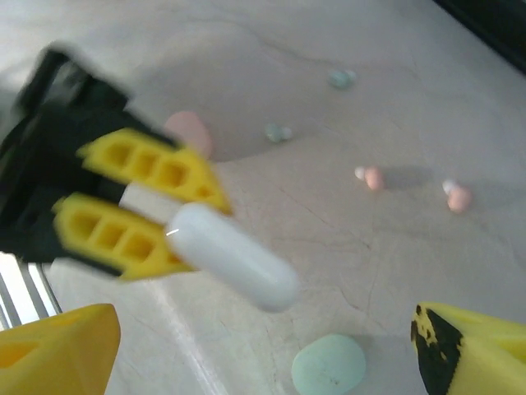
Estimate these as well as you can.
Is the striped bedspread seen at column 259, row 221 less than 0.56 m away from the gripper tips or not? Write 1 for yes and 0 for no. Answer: Not in view.
At which pixel can you see the pink case, and how far away, in metres? Answer: column 189, row 132, 0.33 m
Do you see a pale green case anywhere? Write 1 for yes and 0 for no. Answer: 1
